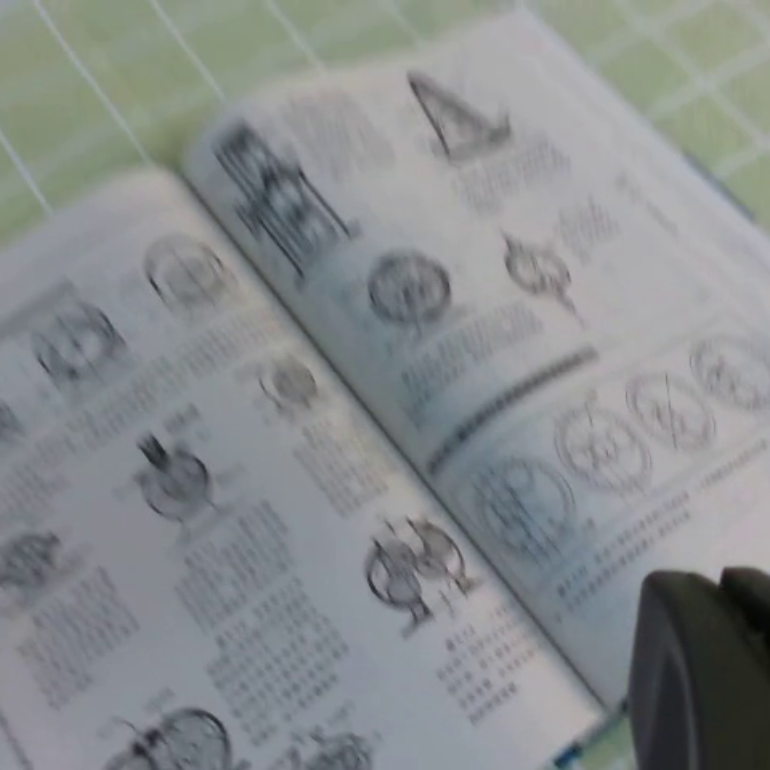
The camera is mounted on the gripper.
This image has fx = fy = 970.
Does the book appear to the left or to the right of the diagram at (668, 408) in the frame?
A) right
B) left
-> B) left
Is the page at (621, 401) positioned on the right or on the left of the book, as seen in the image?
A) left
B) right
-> B) right
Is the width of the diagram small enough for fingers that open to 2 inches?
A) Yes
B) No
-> A) Yes
